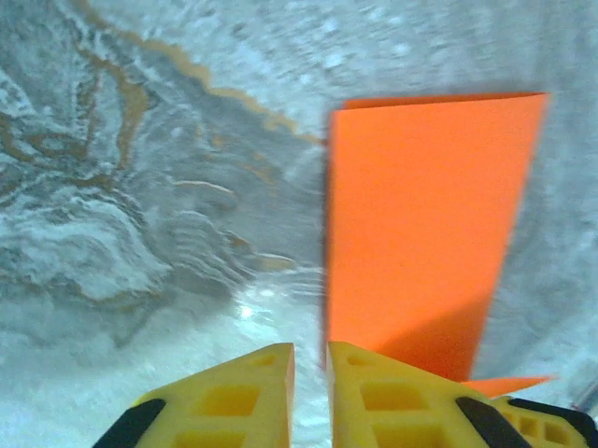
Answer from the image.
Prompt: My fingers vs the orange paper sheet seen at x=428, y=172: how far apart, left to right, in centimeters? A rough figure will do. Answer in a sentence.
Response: I need to move sideways to line up with the orange paper sheet seen at x=428, y=172, and the move is 4 centimeters right.

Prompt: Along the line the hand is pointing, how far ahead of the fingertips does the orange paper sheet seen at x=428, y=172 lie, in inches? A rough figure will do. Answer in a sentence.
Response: Along the tool axis, the orange paper sheet seen at x=428, y=172 sits beyond the tool tip by 2 inches.

